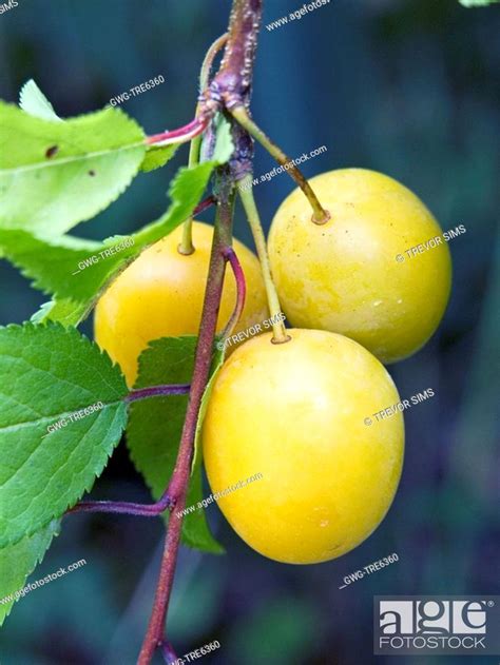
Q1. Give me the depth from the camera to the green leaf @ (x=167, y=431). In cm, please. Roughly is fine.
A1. It's 21 centimeters away.

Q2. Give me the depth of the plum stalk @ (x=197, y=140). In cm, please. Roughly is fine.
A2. It's 20 centimeters away.

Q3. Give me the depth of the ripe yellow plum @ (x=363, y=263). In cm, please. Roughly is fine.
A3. It's 21 centimeters away.

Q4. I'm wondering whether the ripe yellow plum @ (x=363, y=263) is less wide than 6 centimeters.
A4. yes

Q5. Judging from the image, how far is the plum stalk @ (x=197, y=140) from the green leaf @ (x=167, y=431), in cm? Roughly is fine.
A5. I'd say 4 centimeters.

